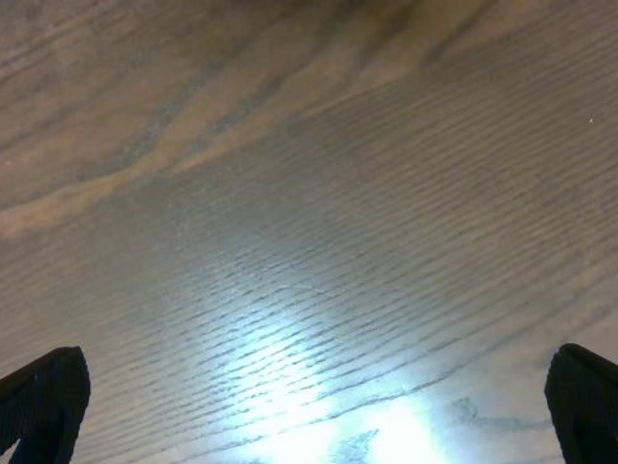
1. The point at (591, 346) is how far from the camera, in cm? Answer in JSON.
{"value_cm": 23.1}
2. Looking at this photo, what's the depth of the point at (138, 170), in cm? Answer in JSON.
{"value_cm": 22.5}
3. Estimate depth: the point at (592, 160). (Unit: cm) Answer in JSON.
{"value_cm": 21.1}
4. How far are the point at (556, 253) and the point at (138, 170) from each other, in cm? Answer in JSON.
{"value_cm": 22.9}
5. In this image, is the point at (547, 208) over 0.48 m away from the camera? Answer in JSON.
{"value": false}
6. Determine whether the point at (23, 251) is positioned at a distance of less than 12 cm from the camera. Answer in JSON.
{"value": false}
